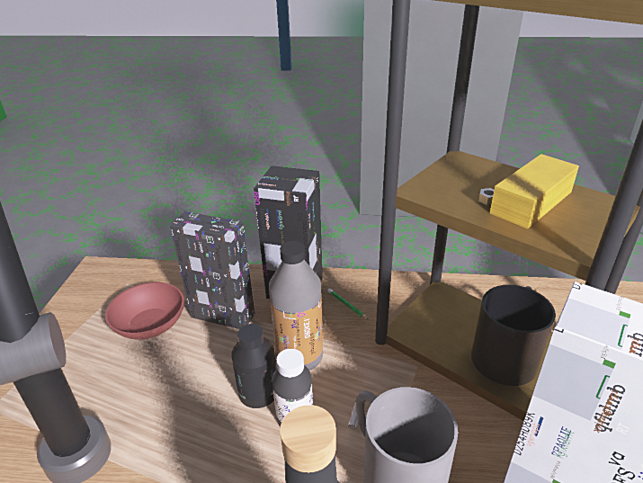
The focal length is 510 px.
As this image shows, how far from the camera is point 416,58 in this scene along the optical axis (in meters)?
1.78

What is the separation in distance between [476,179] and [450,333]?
0.23m

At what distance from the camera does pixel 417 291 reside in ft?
2.69

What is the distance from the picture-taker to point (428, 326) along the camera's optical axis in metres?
0.73

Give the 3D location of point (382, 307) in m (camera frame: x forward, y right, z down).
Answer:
(0.685, 0.082, 0.089)

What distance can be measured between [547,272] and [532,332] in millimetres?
1363

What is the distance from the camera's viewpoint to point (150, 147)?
109.67 inches

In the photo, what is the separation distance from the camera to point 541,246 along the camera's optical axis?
500mm

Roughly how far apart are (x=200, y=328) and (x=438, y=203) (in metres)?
0.41

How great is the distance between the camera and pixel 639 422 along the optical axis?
1.094 ft

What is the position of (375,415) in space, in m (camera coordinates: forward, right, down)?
(0.522, 0.055, 0.178)

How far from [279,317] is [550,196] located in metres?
0.34

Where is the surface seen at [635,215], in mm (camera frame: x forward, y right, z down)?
(549, 340, -28)

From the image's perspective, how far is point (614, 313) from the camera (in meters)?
0.34

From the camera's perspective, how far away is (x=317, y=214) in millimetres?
761

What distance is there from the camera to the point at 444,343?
705 mm
